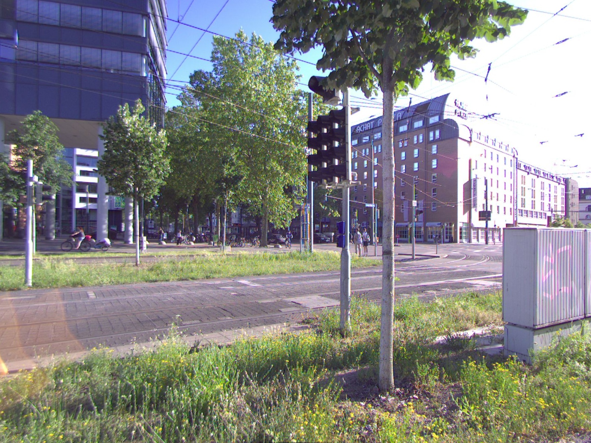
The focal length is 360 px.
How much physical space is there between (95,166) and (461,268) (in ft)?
50.9

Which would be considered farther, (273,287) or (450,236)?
(450,236)

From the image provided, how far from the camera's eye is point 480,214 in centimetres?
6841

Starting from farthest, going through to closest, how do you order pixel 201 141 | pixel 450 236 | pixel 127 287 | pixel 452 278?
1. pixel 450 236
2. pixel 201 141
3. pixel 452 278
4. pixel 127 287

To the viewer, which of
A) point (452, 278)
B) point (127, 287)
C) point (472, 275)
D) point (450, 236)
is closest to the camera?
point (127, 287)

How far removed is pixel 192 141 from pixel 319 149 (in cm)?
2697

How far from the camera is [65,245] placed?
25.8 meters

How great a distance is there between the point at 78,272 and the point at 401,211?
7342 cm

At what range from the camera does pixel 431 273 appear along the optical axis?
13.9 meters

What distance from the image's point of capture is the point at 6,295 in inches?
334

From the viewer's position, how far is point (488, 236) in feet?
258

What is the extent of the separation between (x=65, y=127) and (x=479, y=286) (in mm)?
35274

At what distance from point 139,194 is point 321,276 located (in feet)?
26.4

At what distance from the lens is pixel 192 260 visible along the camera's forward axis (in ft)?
54.0

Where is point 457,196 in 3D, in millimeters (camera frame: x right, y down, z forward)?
(30713, -4620, 68820)

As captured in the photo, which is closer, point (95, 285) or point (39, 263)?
point (95, 285)

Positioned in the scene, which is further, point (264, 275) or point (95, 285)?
point (264, 275)

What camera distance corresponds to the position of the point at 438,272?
46.0ft

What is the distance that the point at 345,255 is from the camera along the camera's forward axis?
19.0ft

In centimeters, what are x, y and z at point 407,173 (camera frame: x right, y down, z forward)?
(2393, -993, 7758)

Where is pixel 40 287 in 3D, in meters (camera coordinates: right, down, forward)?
(-6.84, 1.70, 9.82)

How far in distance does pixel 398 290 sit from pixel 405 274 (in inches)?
141

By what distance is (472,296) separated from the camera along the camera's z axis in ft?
29.2
